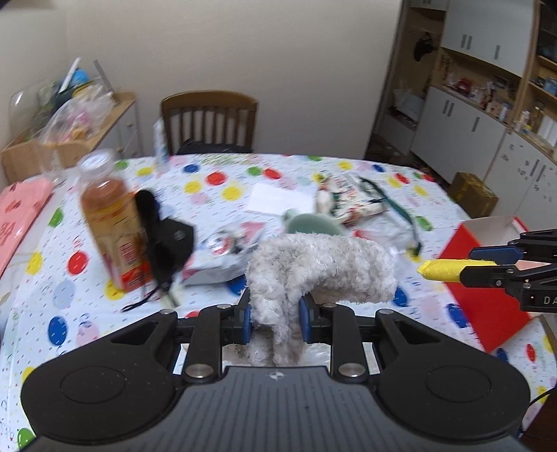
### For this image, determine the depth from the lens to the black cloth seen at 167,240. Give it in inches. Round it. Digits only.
13

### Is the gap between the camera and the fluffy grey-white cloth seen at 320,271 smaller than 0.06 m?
no

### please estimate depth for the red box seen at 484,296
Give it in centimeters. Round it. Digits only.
31

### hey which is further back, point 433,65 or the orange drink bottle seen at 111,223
point 433,65

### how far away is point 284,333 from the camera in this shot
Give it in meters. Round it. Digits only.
0.12

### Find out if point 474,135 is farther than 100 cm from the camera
yes

